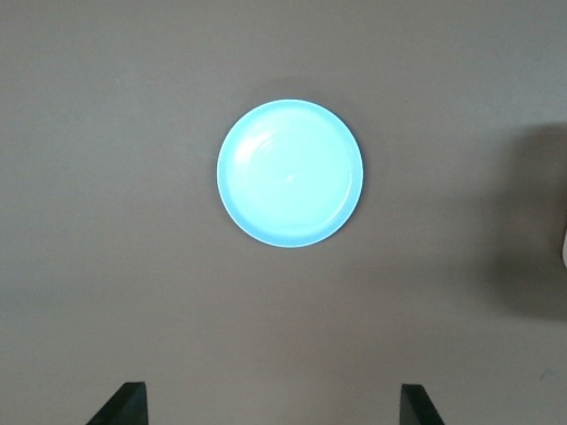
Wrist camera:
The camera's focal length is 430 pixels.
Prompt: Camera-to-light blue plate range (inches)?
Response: 21.8 inches

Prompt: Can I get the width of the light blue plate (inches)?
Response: 7.3 inches

